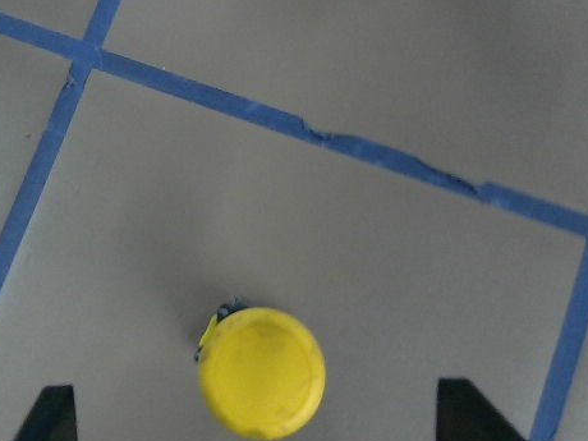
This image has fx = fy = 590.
- gripper aperture needed for the yellow cap near (261, 358) (mm)? Return JSON.
- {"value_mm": 45}
- What's the distance to the yellow cap near (261, 358) from the camera position (mm)? Return JSON.
- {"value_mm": 210}
